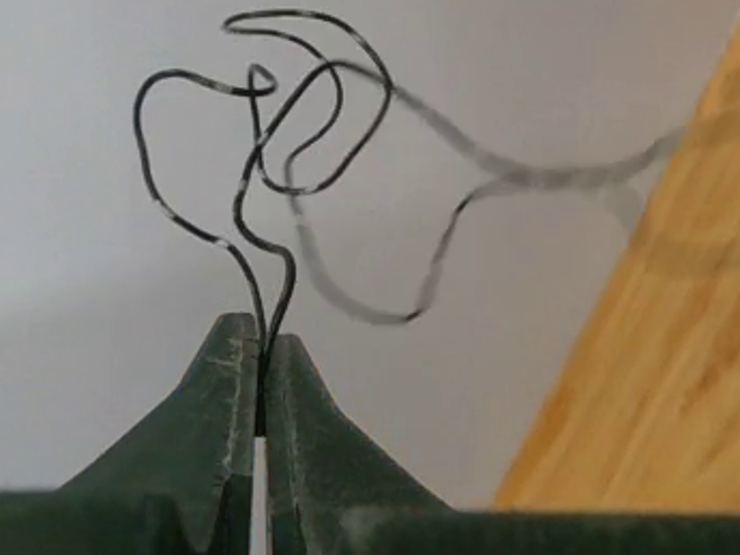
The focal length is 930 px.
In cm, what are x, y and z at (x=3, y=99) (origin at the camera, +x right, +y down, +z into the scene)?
(-23.3, -11.3, 56.1)

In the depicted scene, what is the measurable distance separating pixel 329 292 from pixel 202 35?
226 mm

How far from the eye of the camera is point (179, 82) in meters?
0.61

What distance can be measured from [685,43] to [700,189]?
12.0 centimetres

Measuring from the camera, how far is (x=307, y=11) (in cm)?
62.8

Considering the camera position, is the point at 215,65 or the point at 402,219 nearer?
the point at 215,65

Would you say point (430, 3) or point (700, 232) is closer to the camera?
point (430, 3)

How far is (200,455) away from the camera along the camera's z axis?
0.291 feet

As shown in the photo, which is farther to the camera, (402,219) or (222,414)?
(402,219)

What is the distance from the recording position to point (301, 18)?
62.7cm

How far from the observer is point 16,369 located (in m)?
0.64

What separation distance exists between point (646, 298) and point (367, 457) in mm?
747

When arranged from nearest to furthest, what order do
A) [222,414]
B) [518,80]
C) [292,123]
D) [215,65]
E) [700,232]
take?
[222,414], [215,65], [292,123], [518,80], [700,232]

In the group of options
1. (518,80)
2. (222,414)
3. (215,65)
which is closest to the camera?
(222,414)

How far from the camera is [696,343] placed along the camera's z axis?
756mm

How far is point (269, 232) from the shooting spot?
0.68m

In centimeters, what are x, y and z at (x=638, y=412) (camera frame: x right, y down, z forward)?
(21.3, 10.8, 78.4)

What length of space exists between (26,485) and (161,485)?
0.66m

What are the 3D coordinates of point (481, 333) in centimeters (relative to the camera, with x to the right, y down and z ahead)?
(9.2, 4.6, 80.8)

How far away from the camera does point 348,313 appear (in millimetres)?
741

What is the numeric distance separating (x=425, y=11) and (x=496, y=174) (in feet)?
0.49

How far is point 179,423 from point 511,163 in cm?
67.5

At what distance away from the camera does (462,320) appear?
793 mm
